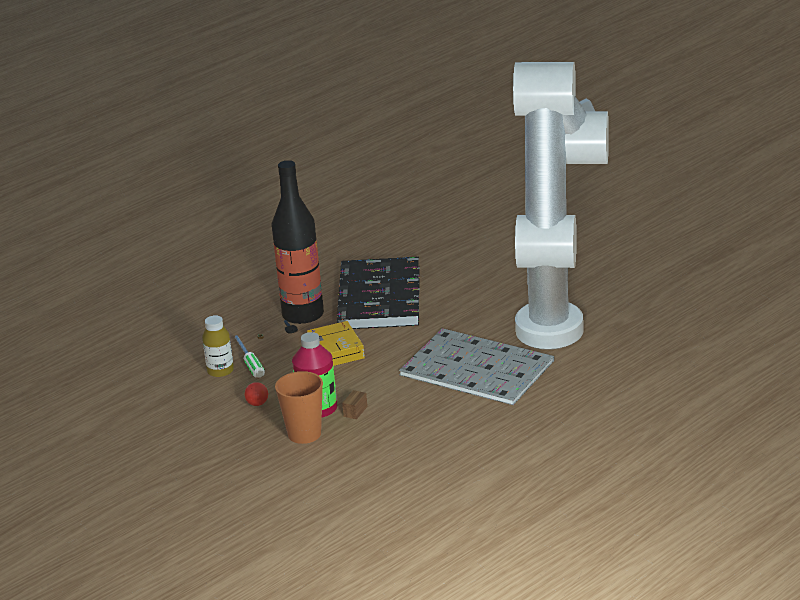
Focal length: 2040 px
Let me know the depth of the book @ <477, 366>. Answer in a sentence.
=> In camera coordinates, the book @ <477, 366> has a depth of 3.47 m.
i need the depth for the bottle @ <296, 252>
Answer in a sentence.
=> Seen from the camera, the bottle @ <296, 252> lies at a depth of 3.57 m.
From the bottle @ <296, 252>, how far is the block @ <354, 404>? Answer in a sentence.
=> The direct distance between the bottle @ <296, 252> and the block @ <354, 404> works out to 0.35 m.
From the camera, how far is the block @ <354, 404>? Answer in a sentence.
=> The distance between the lens and the block @ <354, 404> is 3.36 m.
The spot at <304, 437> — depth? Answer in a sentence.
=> From the look of it, the spot at <304, 437> is 3.32 m from the camera.
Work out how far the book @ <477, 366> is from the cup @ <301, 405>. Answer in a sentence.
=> The direct distance between the book @ <477, 366> and the cup @ <301, 405> works out to 0.35 m.
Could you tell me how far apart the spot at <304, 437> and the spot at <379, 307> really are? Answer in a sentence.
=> The spot at <304, 437> and the spot at <379, 307> sit about 0.40 m from each other.
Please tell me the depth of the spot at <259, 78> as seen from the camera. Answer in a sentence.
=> In this image, the depth of the spot at <259, 78> is roughly 4.58 m.
